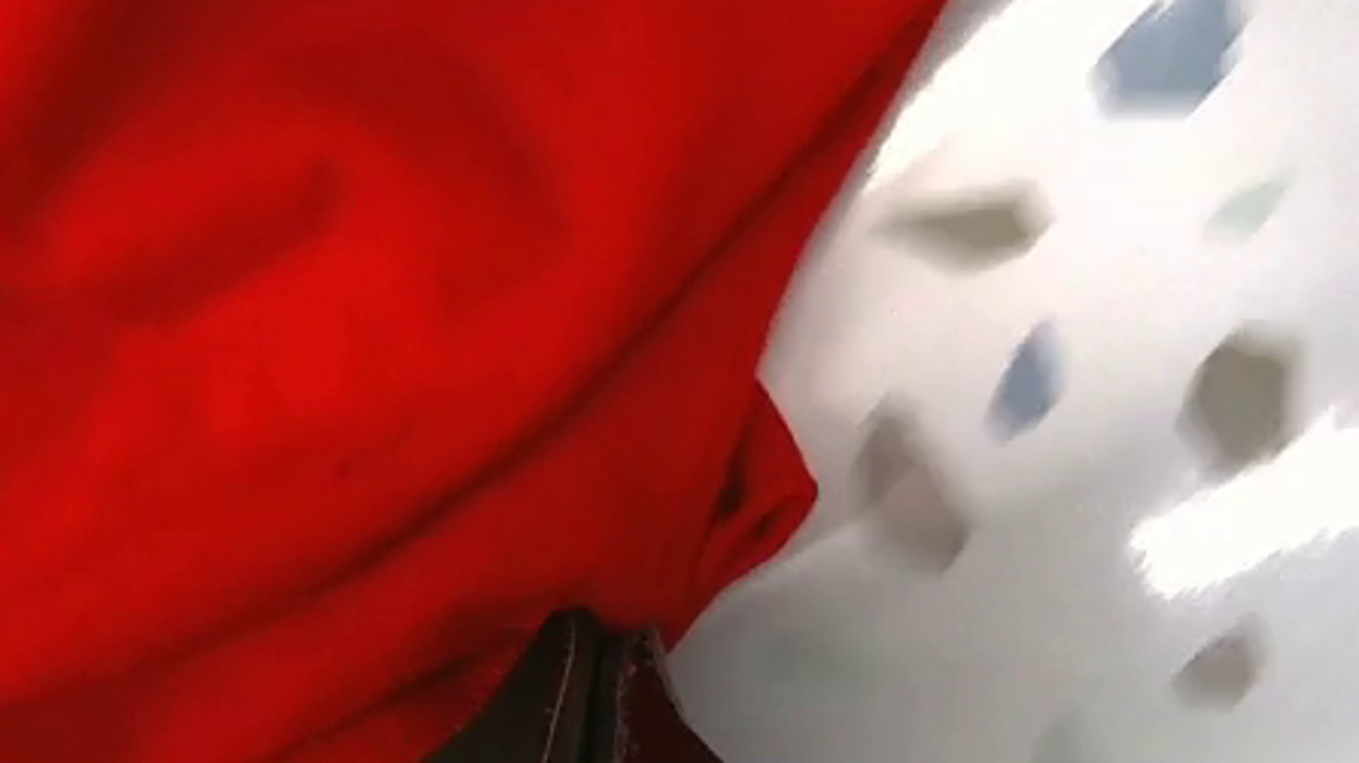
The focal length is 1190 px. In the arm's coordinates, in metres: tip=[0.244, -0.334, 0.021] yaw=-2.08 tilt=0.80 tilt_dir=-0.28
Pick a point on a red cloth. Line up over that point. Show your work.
Red cloth: at (266, 153)
Where the gripper would land: (614, 635)
Error right in the picture ≈ -0.032 m
Error up in the picture ≈ 0.058 m
Picture right, in the arm's axes = (cos(yaw), sin(yaw)) = (cos(-2.08), sin(-2.08)) = (-0.487, -0.873)
Picture up, in the arm's axes = (-sin(yaw), cos(yaw)) = (0.873, -0.487)
Move = error right × picture right + error up × picture up = -0.032 × (-0.487, -0.873) + 0.058 × (0.873, -0.487) = (0.066, 0.000) m
New position = tip + move = (0.244, -0.334) + (0.066, 0.000) = (0.310, -0.334) m
Length of the move = √(0.066² + 0.000²) = 0.066 m
Lined up already (within 0.02 m)? 0.066 ≥ 0.02, so no
